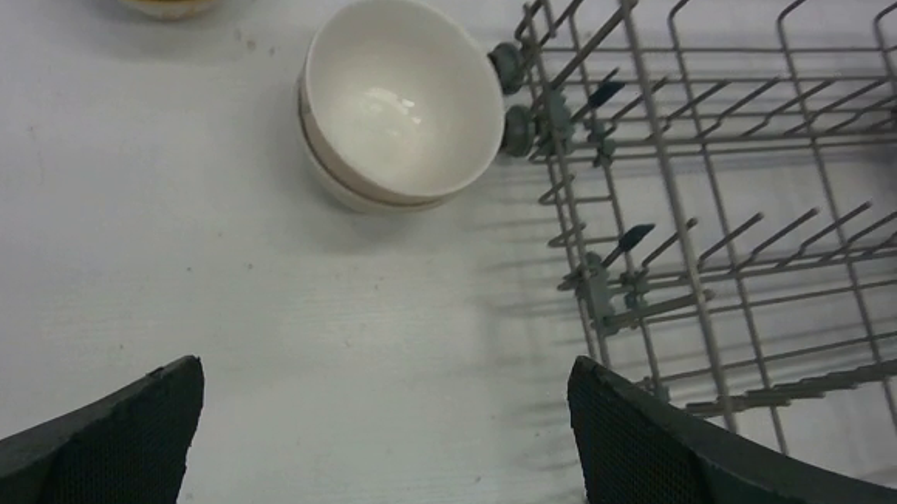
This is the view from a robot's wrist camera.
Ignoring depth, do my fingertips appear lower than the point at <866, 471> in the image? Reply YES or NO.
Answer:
NO.
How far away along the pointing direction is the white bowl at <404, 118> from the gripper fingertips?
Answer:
About 24.4 centimeters.
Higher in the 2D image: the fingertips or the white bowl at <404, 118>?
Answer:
The white bowl at <404, 118>.
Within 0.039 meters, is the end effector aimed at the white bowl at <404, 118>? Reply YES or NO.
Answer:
NO.
